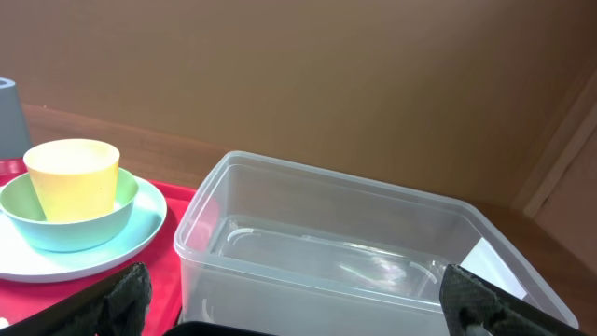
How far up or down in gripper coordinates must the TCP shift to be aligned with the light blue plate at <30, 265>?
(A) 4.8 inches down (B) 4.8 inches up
(A) 4.8 inches down
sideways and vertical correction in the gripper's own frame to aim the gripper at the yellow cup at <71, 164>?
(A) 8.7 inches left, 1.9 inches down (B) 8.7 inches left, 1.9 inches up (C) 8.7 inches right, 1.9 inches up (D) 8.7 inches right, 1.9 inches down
(A) 8.7 inches left, 1.9 inches down
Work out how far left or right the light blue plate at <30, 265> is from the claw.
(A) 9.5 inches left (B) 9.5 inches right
(A) 9.5 inches left
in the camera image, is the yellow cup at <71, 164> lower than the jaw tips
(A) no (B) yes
(A) no
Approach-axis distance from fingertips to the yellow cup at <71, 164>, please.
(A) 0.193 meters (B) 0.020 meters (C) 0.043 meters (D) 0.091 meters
(A) 0.193 meters
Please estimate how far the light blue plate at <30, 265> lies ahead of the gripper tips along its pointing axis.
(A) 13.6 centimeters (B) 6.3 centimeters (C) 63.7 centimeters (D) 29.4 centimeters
(A) 13.6 centimeters
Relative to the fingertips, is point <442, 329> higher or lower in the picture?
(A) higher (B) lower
(B) lower
